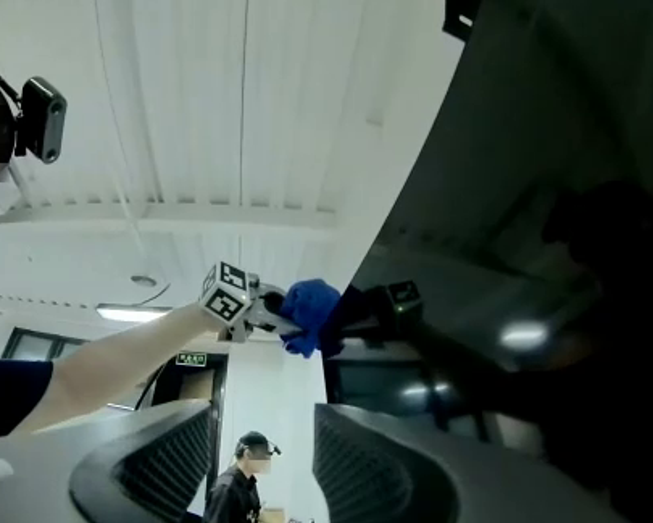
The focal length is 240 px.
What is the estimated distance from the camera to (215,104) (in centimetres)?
109.3

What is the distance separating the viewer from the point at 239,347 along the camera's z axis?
2556mm

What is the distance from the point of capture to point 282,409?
2250 millimetres

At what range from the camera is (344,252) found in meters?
1.663

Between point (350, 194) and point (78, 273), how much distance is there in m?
2.676

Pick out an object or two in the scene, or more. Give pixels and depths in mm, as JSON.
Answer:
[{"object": "blue cloth", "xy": [311, 312], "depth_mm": 422}]

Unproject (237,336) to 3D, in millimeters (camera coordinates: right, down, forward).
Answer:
(-163, 141, 423)

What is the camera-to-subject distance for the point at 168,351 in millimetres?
338

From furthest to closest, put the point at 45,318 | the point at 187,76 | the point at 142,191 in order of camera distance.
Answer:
the point at 45,318 → the point at 142,191 → the point at 187,76

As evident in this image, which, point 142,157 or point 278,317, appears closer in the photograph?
point 278,317

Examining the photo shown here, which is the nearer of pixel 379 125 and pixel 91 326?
pixel 379 125

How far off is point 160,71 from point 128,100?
24.9cm

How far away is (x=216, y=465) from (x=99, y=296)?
2247 millimetres

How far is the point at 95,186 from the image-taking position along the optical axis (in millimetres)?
1189

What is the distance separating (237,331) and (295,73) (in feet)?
4.163

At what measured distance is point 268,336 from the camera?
2.673 meters

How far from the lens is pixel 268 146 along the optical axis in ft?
4.392

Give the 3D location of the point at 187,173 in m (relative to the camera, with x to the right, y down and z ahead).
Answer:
(-0.830, -0.572, 1.328)
